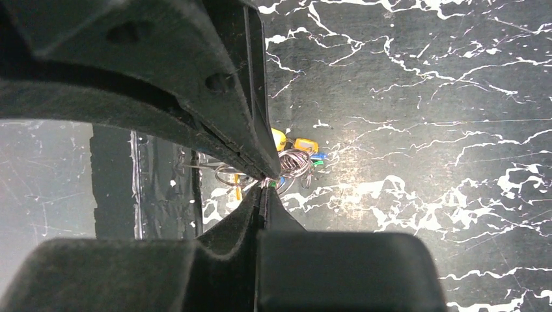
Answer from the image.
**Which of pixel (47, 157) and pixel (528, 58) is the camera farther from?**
pixel (47, 157)

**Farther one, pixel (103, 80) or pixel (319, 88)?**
pixel (319, 88)

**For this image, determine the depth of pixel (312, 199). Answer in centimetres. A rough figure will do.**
approx. 30 cm

